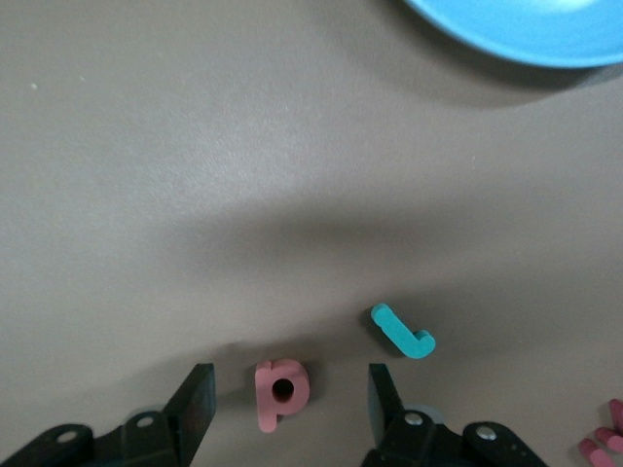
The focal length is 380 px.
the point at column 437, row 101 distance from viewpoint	17.2cm
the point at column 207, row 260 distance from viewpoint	17.4cm
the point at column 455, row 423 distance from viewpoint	18.9cm
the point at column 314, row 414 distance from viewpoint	18.5cm
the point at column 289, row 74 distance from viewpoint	16.7cm
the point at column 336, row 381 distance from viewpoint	18.3cm
